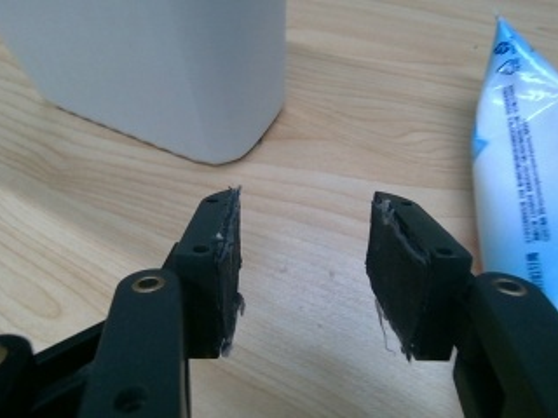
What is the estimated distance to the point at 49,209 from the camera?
180 millimetres

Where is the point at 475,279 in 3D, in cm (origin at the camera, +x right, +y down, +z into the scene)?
(3.7, 1.3, 7.2)

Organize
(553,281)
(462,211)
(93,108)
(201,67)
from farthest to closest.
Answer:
(93,108)
(462,211)
(201,67)
(553,281)

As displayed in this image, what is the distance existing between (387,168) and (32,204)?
0.175 m

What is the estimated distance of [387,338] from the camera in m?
0.141

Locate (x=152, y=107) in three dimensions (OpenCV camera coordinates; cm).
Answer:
(-5.7, -4.6, 17.1)

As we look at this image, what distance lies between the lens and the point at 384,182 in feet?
0.603

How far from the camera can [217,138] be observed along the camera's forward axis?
0.567ft

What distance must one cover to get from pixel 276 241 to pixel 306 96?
0.098 meters

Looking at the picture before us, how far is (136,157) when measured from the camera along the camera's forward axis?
0.197 meters

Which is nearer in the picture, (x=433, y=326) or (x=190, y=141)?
(x=433, y=326)

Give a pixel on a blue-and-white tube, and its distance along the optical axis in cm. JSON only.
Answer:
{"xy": [546, 183], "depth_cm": 14.0}

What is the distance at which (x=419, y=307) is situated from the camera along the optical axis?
0.253ft

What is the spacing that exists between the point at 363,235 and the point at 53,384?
129 millimetres

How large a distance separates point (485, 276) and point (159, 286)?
62mm

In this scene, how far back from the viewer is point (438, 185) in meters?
0.181

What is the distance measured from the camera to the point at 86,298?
0.502 ft

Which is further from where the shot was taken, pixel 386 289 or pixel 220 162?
pixel 220 162
